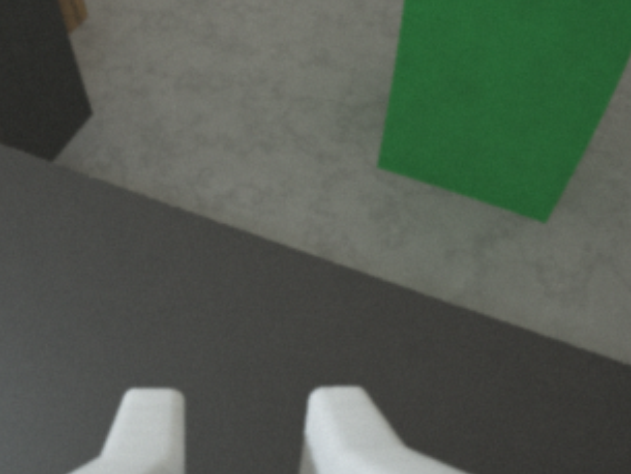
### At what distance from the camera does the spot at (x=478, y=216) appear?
1.54 metres

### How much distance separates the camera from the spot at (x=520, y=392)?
0.30 metres

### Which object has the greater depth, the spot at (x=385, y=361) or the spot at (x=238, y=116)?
the spot at (x=238, y=116)

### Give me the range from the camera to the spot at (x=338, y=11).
2.05 metres

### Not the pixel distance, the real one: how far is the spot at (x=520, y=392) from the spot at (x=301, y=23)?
1.90 metres

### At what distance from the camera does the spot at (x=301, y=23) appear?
1.99 metres

